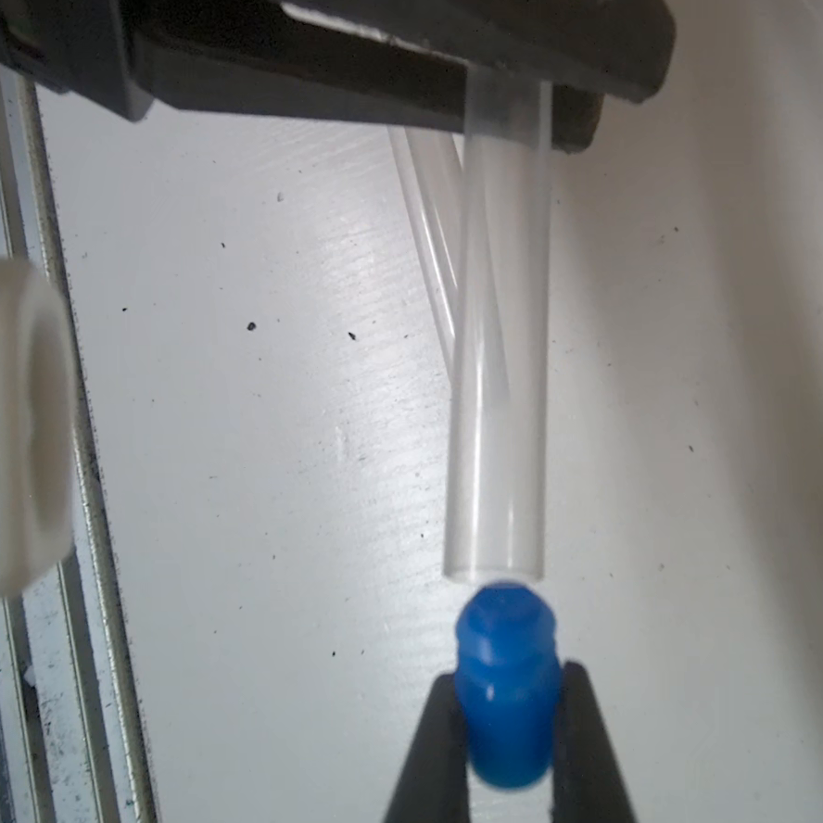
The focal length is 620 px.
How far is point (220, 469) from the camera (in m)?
0.221
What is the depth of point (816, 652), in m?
0.171
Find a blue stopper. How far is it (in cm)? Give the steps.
Pixel: (511, 674)
Edges: (454, 685), (560, 685)
Apparent size = 560 - 454 = 106 px
Actual size ≈ 1.4 cm
Distance from the camera = focal length * actual size / apparent size = 620 * 1.4 / 106 = 8.2 cm
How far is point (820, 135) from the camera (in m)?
0.176
